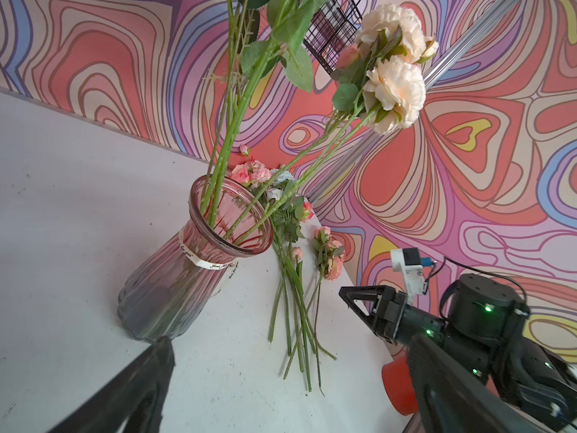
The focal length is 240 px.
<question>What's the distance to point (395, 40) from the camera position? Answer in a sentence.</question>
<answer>From where the picture was taken, point (395, 40) is about 261 mm away.</answer>
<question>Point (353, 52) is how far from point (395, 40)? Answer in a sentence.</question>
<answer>The direct distance between point (395, 40) and point (353, 52) works out to 51 mm.</answer>
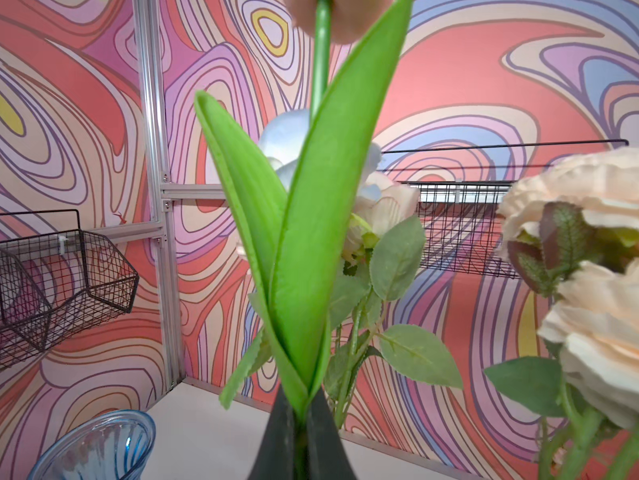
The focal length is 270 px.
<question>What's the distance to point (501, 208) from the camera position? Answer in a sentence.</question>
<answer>From where the picture was taken, point (501, 208) is about 160 mm away.</answer>
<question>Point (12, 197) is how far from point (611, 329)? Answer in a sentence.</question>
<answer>The direct distance between point (611, 329) and point (12, 197) works out to 652 mm.</answer>
